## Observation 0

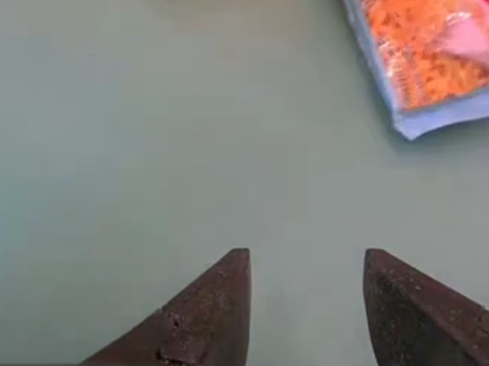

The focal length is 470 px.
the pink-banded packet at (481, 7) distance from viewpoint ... 19.4cm
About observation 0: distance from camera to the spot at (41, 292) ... 12.8cm
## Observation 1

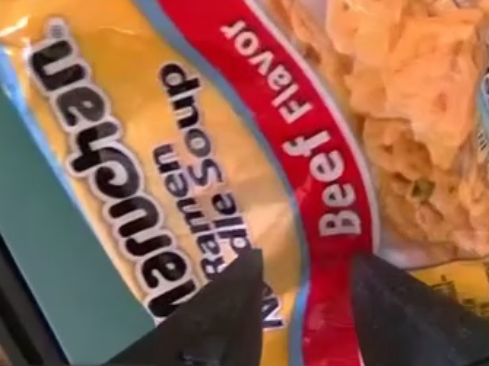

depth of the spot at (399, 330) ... 7.4cm
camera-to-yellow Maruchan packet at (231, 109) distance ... 10.1cm
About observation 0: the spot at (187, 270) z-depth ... 14.3cm
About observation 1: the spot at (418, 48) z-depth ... 9.3cm
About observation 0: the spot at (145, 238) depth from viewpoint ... 14.4cm
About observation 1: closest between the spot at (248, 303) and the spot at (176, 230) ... the spot at (248, 303)
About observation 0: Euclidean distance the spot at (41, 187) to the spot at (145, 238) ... 3.4cm
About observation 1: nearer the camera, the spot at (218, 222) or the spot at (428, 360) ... the spot at (428, 360)
